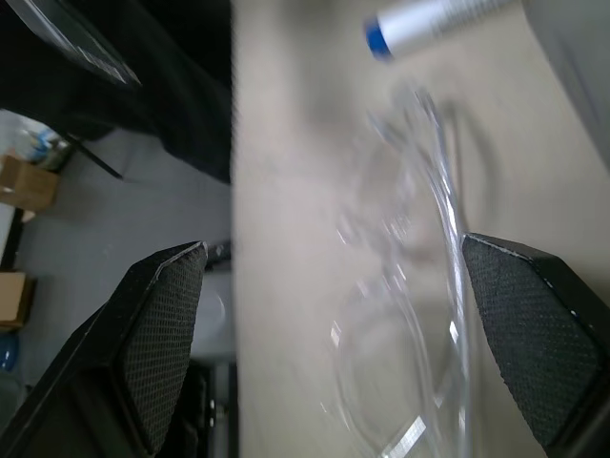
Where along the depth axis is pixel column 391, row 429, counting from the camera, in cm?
10 centimetres
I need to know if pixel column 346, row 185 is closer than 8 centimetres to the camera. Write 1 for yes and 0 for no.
0
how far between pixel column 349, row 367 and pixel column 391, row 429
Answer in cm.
2 centimetres
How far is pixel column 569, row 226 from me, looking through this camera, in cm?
9 centimetres
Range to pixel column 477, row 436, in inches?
3 inches
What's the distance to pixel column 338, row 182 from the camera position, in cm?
14 centimetres
